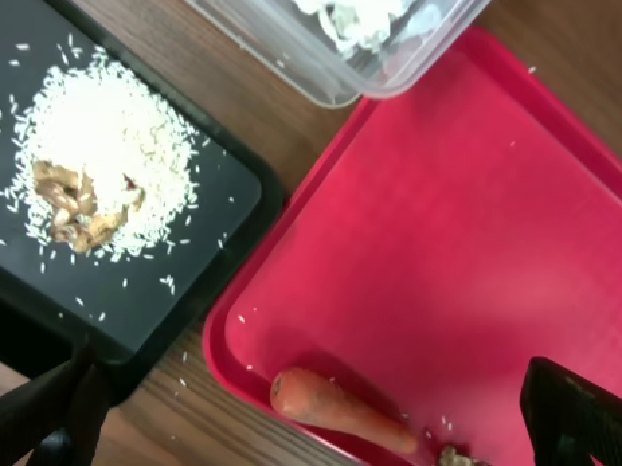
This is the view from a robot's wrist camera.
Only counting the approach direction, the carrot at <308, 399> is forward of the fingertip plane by 0.141 meters.
